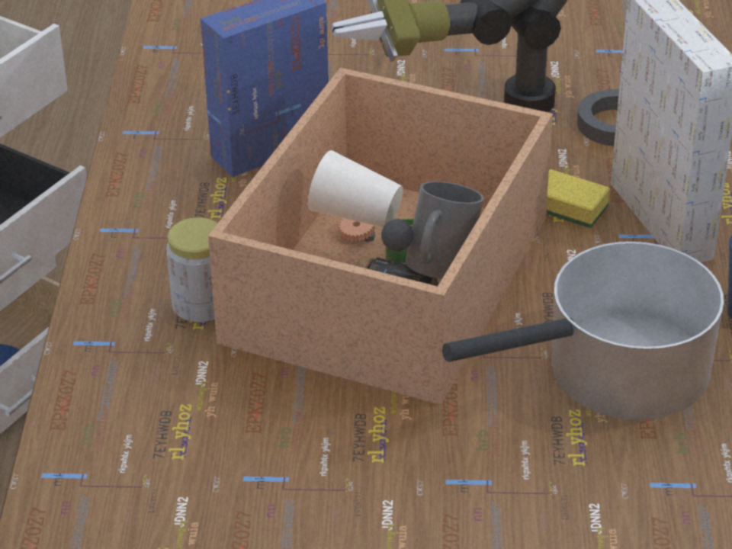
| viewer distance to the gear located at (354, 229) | 8.0 feet |
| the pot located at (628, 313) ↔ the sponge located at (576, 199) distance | 0.7 feet |
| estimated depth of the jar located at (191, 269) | 7.4 feet |
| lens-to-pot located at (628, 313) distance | 7.6 feet |
